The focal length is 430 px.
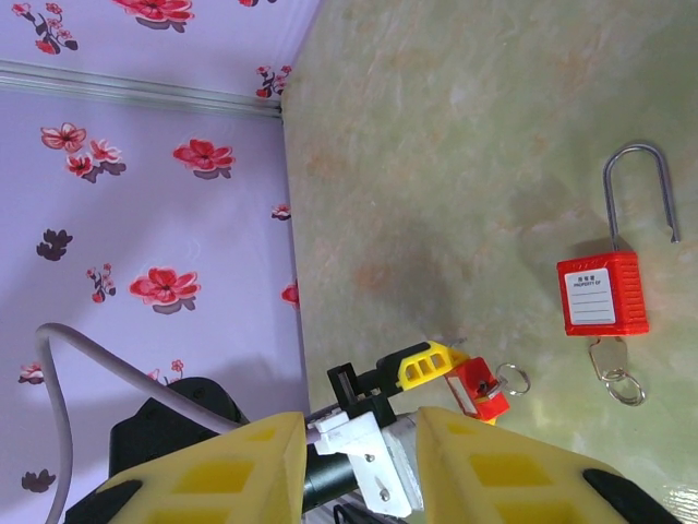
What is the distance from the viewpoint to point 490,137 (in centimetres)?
33.4

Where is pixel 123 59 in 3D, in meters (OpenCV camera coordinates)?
(-0.407, -0.362, 0.749)

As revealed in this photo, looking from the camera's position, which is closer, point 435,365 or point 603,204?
point 603,204

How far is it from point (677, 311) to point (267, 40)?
0.743 metres

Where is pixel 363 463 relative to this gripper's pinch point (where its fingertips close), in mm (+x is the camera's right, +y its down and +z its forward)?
(4, 69, 129)

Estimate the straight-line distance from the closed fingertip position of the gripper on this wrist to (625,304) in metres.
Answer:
0.194

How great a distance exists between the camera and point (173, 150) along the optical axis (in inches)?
32.87

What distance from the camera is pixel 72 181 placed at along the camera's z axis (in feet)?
2.454

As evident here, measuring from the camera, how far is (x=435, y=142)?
0.399m

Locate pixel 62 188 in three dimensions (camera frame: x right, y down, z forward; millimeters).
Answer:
(-509, -131, 739)

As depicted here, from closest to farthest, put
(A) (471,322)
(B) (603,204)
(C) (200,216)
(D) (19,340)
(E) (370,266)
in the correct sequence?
(B) (603,204)
(A) (471,322)
(E) (370,266)
(D) (19,340)
(C) (200,216)

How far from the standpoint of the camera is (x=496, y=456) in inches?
2.78

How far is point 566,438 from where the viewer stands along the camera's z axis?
10.90 inches

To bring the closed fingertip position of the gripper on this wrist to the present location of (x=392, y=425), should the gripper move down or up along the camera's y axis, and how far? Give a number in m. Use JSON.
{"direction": "down", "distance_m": 0.045}

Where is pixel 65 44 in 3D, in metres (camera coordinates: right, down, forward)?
(-0.477, -0.364, 0.701)

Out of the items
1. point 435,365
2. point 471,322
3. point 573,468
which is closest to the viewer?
point 573,468

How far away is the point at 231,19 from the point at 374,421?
2.319ft

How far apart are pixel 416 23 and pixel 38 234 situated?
0.687 meters

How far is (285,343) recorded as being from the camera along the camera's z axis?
84.1cm

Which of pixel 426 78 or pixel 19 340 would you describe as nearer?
pixel 426 78

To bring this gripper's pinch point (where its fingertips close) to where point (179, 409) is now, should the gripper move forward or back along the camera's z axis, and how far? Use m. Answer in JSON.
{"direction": "forward", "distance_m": 0.118}

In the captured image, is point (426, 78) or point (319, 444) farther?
point (426, 78)

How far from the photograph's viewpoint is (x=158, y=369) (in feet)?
2.424

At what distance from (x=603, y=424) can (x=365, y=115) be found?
412 mm

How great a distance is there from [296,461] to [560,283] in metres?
0.223

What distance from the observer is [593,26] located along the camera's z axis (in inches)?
10.02

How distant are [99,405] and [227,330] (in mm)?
236
